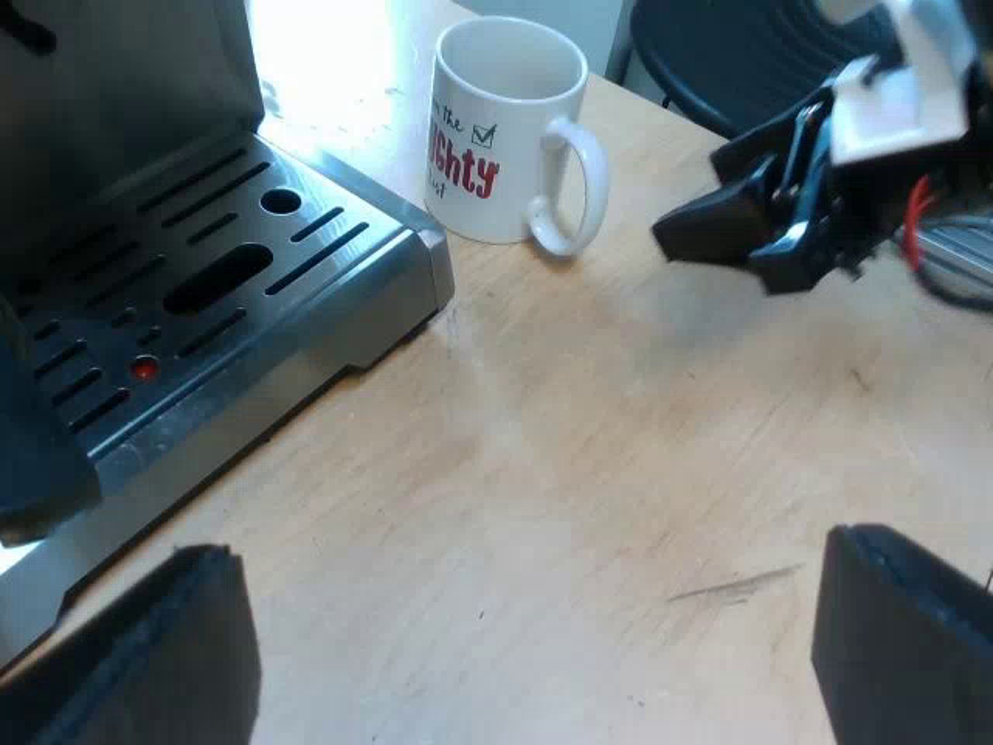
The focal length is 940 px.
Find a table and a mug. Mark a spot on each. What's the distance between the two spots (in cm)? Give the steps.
Table: pixel (621, 466), depth ≈ 44.5 cm
Mug: pixel (505, 131), depth ≈ 47.3 cm
Offset across the image ≈ 17.5 cm
Depth offset = 47.3 − 44.5 = 2.8 cm
Total distance = √(offset across the image² + depth offset²) = √(17.5² + 2.8²) = 17.7 cm
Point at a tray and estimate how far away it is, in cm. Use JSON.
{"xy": [233, 295], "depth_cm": 40.1}
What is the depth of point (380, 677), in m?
0.36
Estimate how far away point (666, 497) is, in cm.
43.8
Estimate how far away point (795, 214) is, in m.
0.36
